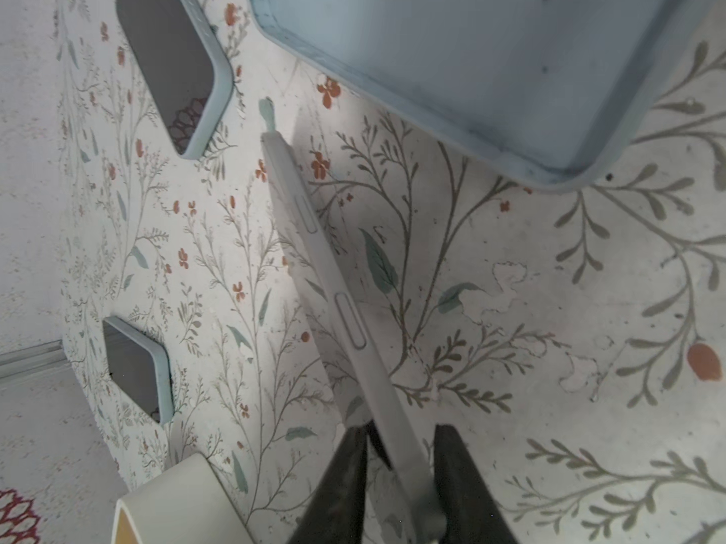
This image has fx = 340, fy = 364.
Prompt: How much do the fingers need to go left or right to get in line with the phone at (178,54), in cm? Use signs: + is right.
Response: -14.1

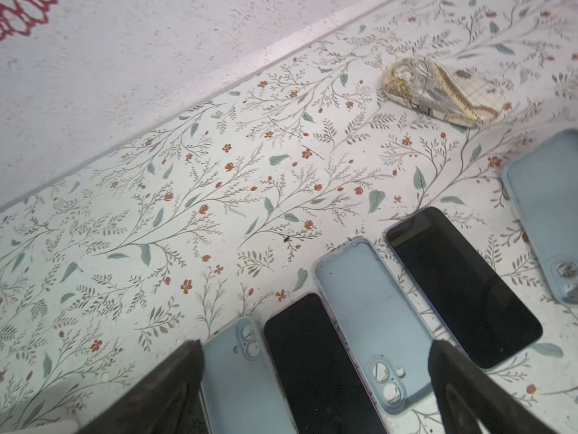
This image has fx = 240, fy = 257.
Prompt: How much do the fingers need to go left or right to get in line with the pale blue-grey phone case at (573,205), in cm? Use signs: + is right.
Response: +26.2

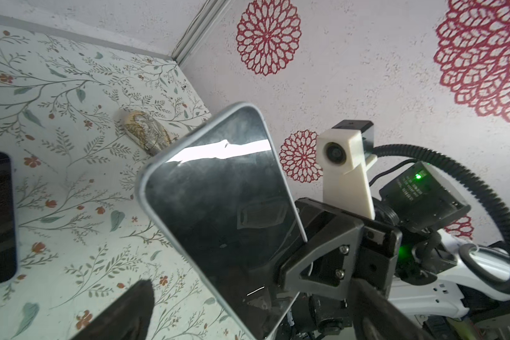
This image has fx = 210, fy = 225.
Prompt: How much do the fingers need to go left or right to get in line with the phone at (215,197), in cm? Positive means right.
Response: -1.9

